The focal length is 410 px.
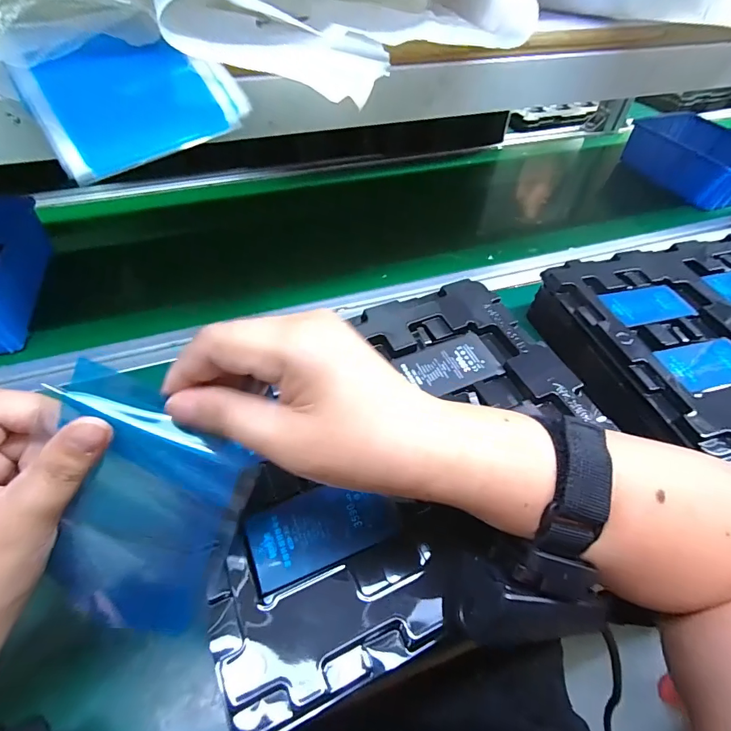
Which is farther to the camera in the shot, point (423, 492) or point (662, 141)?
point (662, 141)

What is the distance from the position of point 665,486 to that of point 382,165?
0.664m

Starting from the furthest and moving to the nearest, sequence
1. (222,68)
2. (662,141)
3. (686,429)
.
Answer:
(662,141) → (686,429) → (222,68)

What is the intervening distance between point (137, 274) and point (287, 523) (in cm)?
49.1

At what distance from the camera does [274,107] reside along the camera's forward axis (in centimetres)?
31.3

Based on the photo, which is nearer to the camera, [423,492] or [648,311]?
[423,492]

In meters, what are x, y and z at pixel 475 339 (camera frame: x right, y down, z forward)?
(0.089, -0.021, 0.331)

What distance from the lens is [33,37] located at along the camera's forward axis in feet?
0.796

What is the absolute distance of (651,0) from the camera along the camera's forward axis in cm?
33.1

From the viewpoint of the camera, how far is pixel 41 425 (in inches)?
7.26

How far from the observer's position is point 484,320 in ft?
1.112

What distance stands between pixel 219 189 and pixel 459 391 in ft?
1.766

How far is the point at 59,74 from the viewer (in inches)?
10.01

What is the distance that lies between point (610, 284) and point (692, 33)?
0.227 metres

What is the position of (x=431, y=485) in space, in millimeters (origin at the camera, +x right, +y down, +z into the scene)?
(27, 50, 171)

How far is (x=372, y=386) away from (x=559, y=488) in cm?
9.4

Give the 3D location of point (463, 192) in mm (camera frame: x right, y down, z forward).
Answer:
(178, -315, 749)

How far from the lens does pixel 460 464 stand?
17.1 cm

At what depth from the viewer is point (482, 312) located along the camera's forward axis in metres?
0.346

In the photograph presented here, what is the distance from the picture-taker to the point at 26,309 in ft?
1.371

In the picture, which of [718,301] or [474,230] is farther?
[474,230]

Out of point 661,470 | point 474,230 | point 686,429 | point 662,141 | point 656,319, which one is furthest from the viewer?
point 474,230

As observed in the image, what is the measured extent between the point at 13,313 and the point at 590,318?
542 mm
